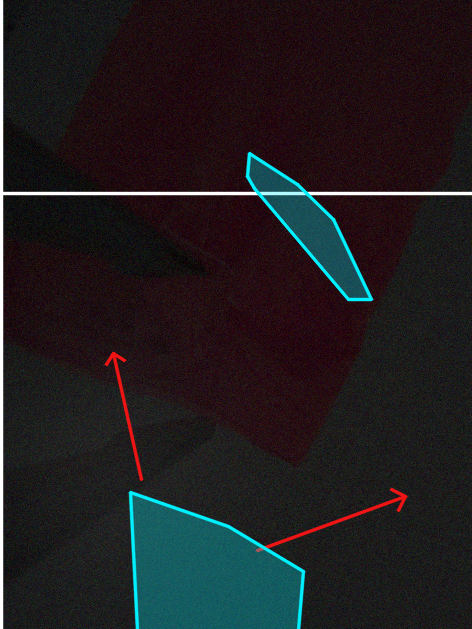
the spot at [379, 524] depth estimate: 128 millimeters.
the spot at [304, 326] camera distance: 128 millimeters.
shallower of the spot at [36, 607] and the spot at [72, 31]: The spot at [36, 607].
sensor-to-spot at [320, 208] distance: 131 millimeters.
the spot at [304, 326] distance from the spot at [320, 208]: 48 millimeters.
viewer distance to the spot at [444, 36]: 145 millimeters.
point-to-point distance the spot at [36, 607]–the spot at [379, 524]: 141 millimeters.
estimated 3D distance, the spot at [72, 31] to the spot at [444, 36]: 163 millimeters.
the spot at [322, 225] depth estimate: 132 millimeters.
